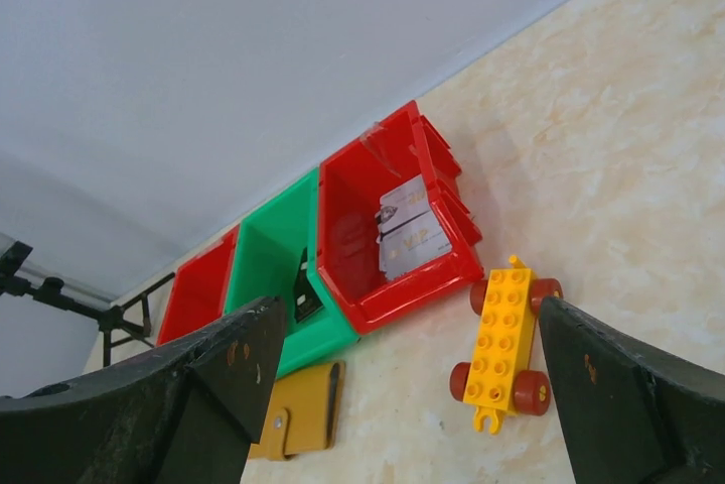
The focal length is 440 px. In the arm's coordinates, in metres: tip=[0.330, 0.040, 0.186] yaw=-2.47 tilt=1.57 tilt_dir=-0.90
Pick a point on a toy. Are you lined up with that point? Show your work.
Toy: pixel (495, 385)
Going straight down, the gripper lands at: (581, 432)
Gap right in the image ~ -0.036 m
Gap up in the image ~ 0.027 m
Image right, in the arm's axes = (cos(yaw), sin(yaw)) = (cos(-2.47), sin(-2.47)) = (-0.783, -0.622)
Image up, in the arm's axes = (-sin(yaw), cos(yaw)) = (0.622, -0.783)
Move = gap right * image right + gap up * image up = -0.036 * (-0.783, -0.622) + 0.027 * (0.622, -0.783) = (0.045, 0.001) m
New position = tip + move = (0.330, 0.040) + (0.045, 0.001) = (0.375, 0.041) m
Distance to move = sqrt(0.045**2 + 0.001**2) = 0.045 m
Lined up (within 0.02 m)? 0.045 >= 0.02, so no
